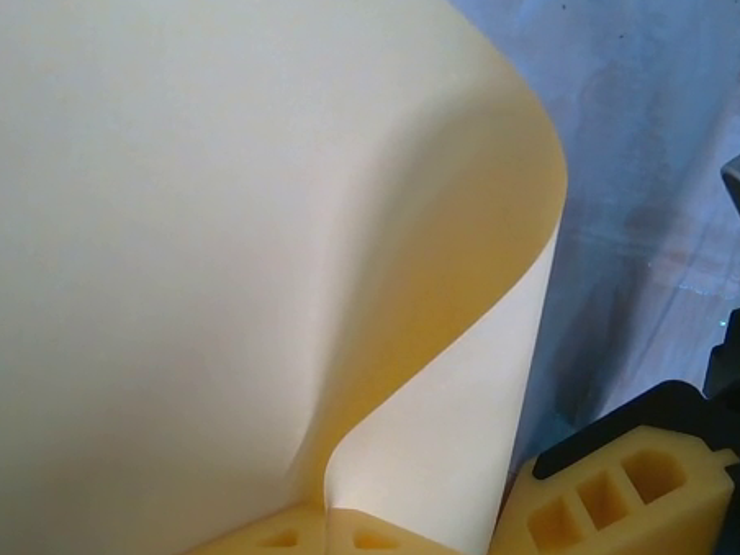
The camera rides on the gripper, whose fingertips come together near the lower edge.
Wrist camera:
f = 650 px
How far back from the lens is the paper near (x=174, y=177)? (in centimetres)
6.0

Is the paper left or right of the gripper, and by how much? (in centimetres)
left: 1.5

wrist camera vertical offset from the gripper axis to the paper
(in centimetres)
up: 5.6

